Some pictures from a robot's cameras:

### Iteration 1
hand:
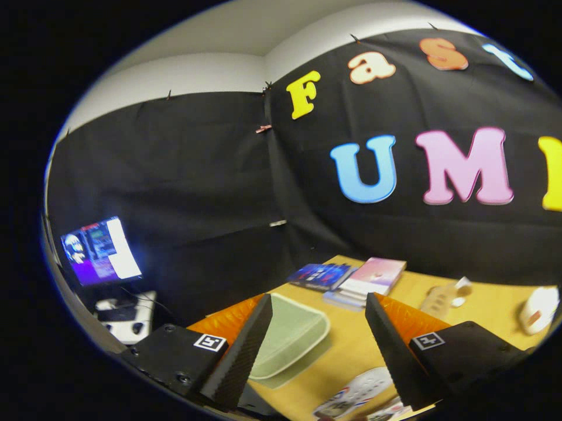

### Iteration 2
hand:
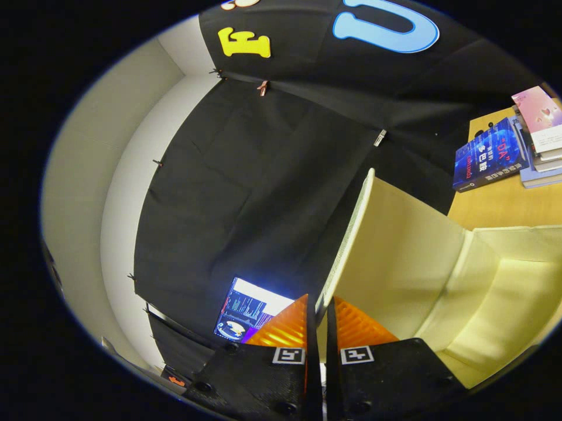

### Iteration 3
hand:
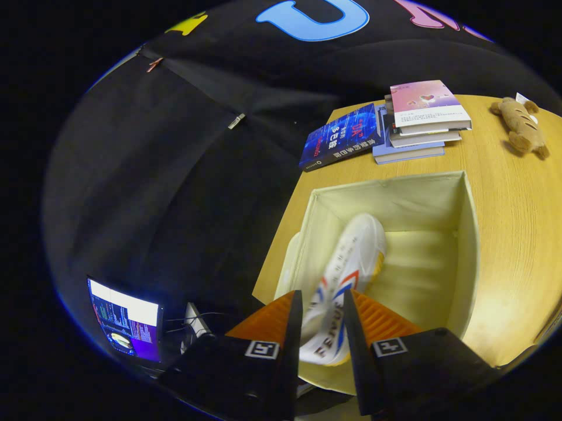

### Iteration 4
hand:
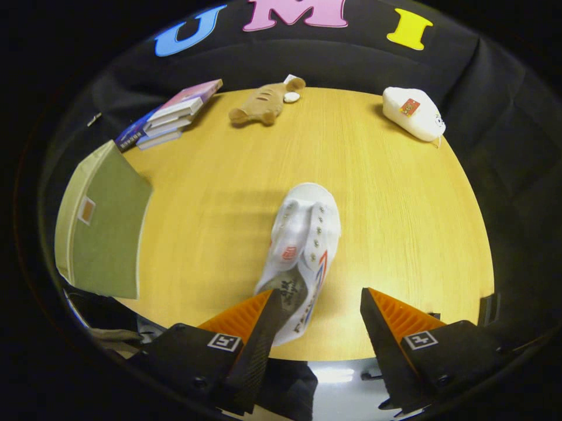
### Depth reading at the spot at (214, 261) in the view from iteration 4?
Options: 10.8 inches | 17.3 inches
10.8 inches

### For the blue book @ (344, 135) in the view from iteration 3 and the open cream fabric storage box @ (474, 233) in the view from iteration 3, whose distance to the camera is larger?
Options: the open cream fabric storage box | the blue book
the blue book

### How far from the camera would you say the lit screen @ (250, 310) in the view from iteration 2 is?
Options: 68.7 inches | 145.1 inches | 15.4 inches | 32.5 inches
32.5 inches

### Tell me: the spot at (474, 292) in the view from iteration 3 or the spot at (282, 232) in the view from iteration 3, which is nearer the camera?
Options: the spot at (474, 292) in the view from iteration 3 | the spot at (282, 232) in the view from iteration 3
the spot at (474, 292) in the view from iteration 3

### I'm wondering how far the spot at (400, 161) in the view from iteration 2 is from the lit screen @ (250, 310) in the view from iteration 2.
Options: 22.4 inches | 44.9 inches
44.9 inches

